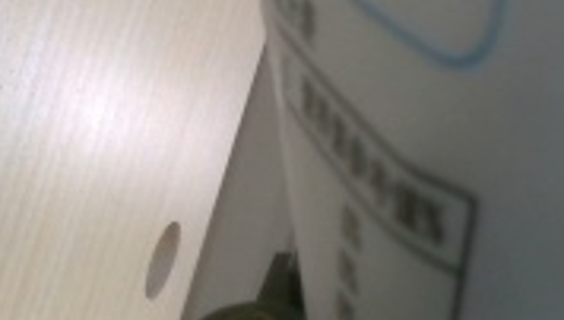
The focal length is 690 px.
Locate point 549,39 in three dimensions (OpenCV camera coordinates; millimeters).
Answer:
(18, -8, 45)

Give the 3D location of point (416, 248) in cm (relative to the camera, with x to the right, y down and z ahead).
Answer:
(1.1, 0.7, 5.6)

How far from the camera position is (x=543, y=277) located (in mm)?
50

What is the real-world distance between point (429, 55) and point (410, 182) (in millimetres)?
10

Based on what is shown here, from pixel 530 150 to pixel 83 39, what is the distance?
0.249 m

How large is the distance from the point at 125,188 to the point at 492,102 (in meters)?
0.331

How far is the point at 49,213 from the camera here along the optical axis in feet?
0.959

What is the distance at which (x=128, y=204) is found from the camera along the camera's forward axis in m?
0.380

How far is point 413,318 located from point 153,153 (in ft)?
1.130

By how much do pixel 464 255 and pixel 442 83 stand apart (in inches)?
0.54

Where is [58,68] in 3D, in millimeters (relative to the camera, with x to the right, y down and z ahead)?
(-78, -33, 264)

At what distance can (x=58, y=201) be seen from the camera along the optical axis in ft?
0.973

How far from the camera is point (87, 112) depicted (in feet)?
0.973

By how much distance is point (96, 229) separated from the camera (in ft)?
1.134

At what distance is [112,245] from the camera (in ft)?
1.231

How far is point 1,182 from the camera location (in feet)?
0.822

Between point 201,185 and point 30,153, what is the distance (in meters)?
0.255

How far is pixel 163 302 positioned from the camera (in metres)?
0.509
